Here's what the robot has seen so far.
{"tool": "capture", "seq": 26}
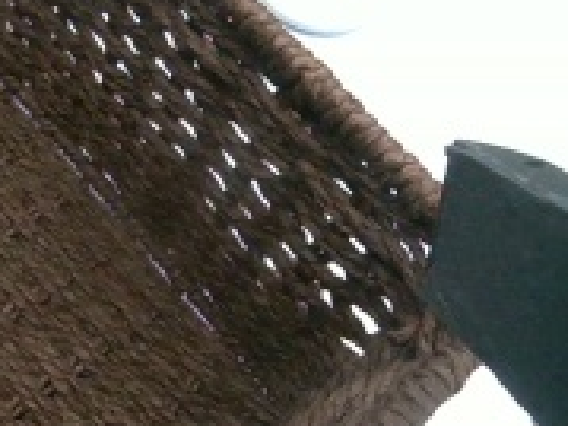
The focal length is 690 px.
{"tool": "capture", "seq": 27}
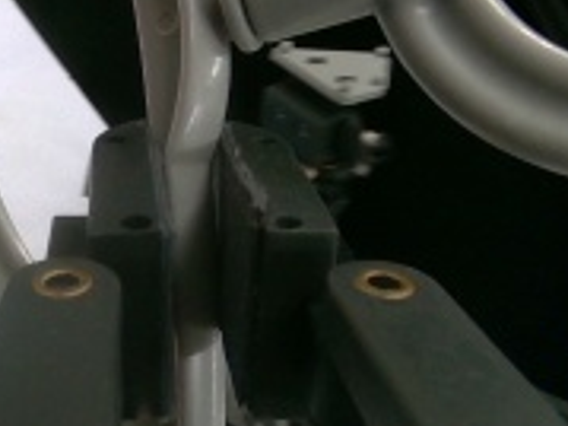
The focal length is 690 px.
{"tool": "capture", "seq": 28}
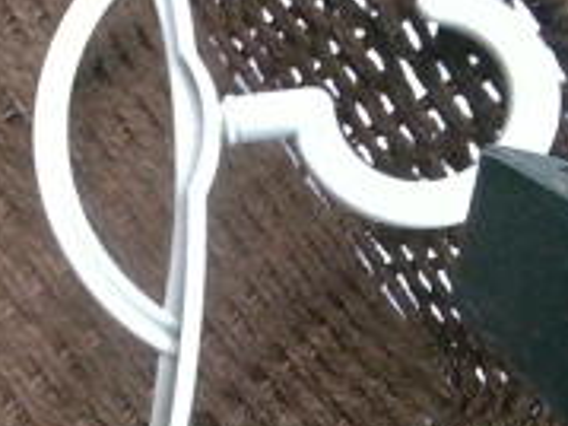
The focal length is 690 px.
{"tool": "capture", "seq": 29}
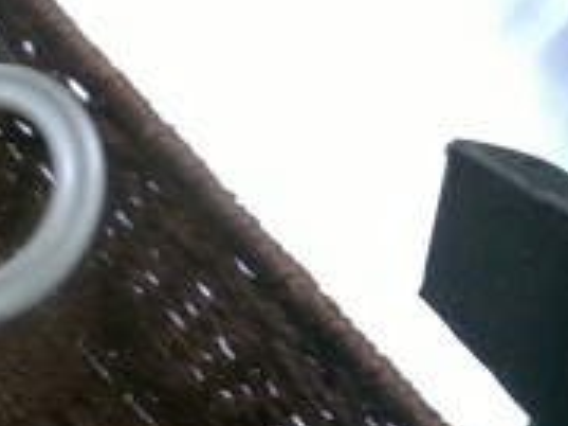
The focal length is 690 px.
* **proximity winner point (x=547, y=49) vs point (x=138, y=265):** point (x=138, y=265)
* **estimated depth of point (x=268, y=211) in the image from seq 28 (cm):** 26.3
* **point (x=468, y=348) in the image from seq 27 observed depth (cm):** 7.2
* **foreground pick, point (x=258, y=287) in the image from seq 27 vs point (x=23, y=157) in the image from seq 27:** point (x=258, y=287) in the image from seq 27
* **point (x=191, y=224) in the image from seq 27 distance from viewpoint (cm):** 10.5
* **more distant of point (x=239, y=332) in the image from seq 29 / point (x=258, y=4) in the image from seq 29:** point (x=258, y=4) in the image from seq 29
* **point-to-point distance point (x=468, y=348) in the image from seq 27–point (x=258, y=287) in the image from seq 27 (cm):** 2.5
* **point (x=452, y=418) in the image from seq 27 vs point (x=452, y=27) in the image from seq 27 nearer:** point (x=452, y=418) in the image from seq 27
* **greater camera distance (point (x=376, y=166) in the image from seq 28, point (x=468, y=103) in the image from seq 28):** point (x=376, y=166) in the image from seq 28
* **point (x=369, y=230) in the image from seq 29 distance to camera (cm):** 33.0
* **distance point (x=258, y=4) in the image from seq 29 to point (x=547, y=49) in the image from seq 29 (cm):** 20.1
